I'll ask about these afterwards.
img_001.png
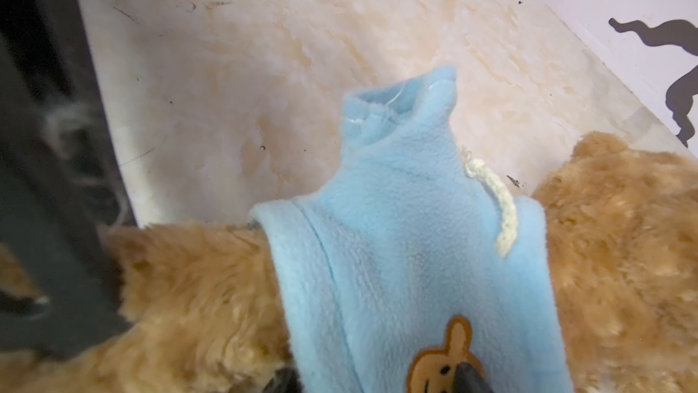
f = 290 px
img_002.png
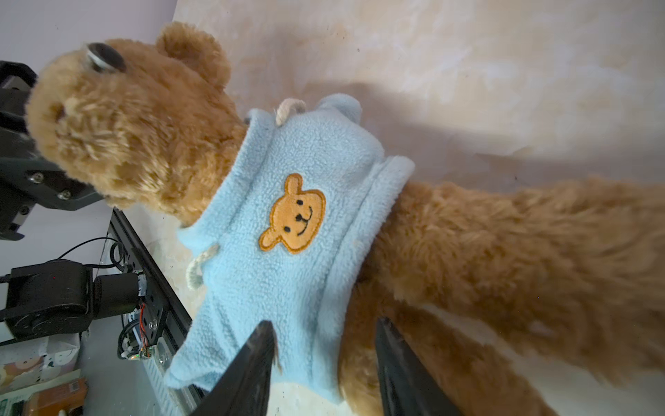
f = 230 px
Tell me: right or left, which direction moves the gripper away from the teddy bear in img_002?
left
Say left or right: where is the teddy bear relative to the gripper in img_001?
right
